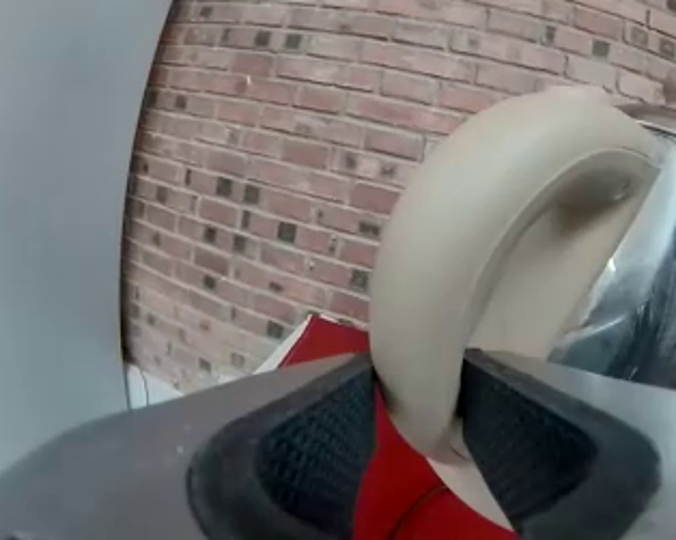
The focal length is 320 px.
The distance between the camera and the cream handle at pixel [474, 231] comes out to 85mm.
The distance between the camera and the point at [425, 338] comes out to 97mm.
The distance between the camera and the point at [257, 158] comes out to 685mm.
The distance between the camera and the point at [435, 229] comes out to 88mm.
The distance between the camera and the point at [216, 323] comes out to 825mm.
